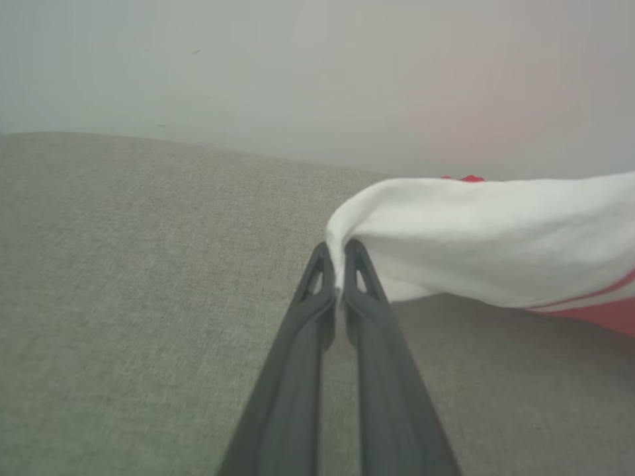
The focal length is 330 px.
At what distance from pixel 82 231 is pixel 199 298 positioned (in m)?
0.099

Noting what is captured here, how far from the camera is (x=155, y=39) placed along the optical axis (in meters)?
0.415

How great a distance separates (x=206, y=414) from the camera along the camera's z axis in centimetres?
14.7

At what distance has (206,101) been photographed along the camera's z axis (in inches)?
18.17

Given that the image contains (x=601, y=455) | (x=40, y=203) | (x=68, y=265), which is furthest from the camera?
(x=40, y=203)

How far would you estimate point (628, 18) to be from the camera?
0.321 meters

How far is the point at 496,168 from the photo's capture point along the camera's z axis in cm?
47.1

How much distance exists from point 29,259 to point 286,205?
6.36 inches

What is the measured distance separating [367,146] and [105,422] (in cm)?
42.6

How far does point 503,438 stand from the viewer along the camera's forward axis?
14.5cm

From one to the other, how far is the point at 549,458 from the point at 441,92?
40.7 cm

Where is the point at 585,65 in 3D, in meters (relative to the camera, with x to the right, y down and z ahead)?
(0.340, -0.221, 0.362)

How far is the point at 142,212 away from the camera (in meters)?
0.242

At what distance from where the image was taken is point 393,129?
0.452 meters

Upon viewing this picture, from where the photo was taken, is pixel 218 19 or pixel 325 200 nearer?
pixel 325 200

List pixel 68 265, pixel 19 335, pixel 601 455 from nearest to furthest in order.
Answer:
pixel 601 455
pixel 19 335
pixel 68 265

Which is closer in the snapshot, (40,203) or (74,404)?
(74,404)

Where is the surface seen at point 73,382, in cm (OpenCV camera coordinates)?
(-10.8, 6.4, 15.3)

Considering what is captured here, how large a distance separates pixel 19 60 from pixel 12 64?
0.052 feet

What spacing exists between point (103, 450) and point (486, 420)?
0.166 metres

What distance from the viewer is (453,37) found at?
36.5cm

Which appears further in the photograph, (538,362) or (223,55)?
(223,55)

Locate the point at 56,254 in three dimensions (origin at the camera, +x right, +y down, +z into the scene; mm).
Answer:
(-155, 9, 207)
